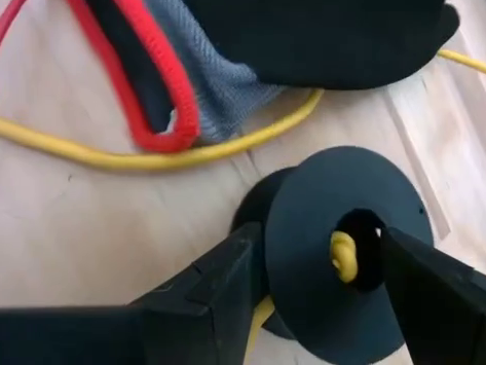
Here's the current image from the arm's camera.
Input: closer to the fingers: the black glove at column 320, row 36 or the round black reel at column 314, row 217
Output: The round black reel sits closer.
